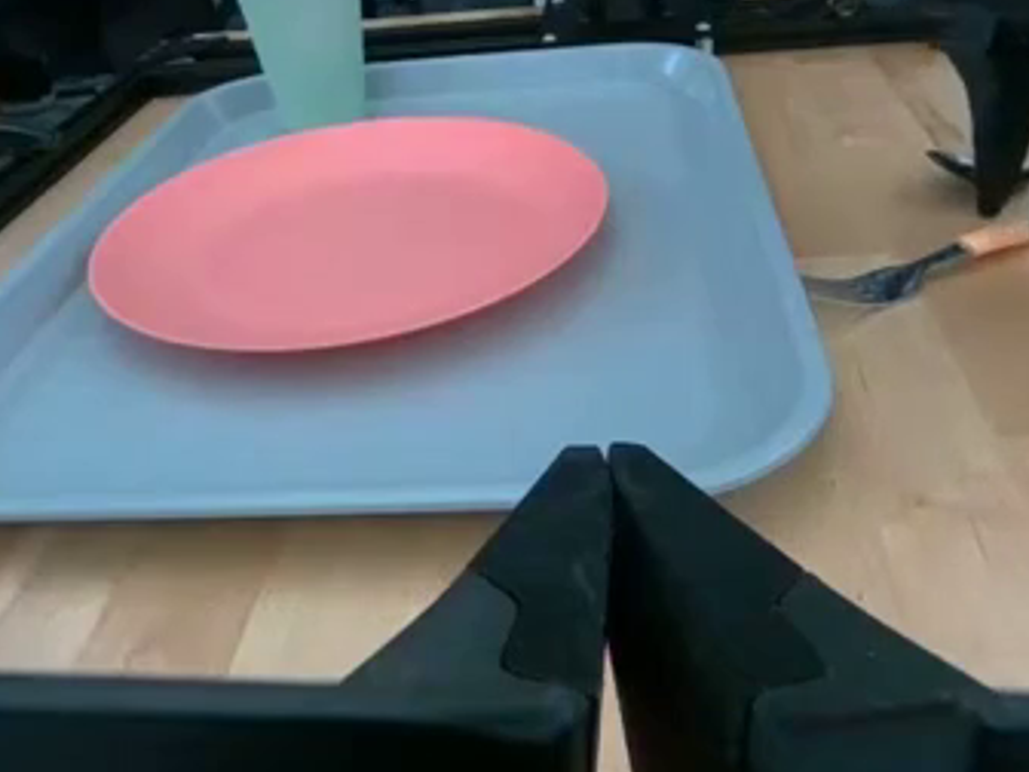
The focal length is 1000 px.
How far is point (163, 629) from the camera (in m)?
0.293
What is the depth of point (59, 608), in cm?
30.5
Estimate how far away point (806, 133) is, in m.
0.571
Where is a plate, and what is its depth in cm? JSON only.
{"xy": [347, 234], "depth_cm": 49.8}
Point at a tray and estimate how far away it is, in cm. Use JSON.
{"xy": [59, 418], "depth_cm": 39.1}
